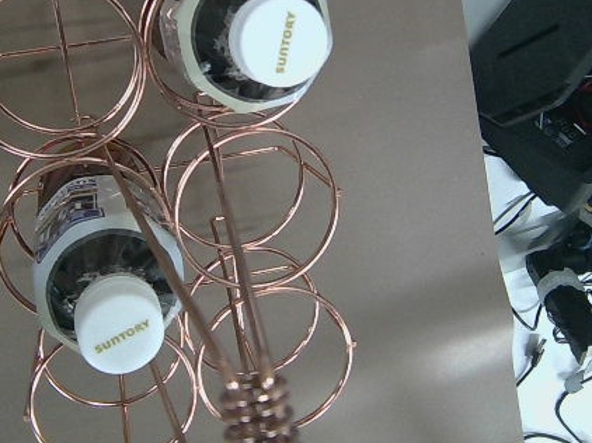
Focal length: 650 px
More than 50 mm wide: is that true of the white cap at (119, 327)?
no
